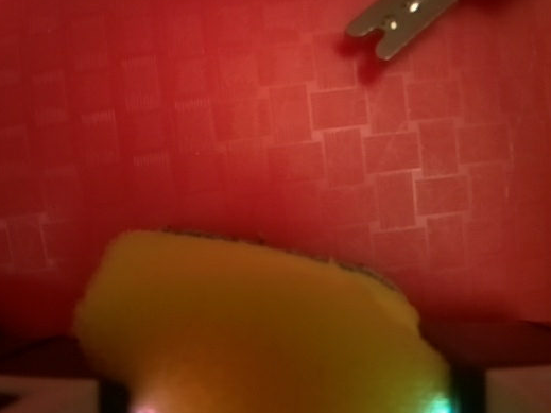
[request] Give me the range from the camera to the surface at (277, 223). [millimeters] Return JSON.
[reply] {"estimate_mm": 96}
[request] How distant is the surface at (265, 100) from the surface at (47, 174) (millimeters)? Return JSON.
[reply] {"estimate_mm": 64}
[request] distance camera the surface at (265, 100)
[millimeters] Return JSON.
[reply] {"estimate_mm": 96}
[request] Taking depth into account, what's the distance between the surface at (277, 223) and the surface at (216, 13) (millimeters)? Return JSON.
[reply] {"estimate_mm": 59}
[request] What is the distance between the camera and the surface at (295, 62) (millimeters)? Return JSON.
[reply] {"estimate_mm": 96}
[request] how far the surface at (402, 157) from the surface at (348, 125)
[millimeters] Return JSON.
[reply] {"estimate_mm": 17}
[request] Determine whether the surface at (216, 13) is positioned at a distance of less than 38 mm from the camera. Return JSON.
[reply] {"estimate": false}
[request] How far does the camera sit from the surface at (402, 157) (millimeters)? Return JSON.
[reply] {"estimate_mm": 97}
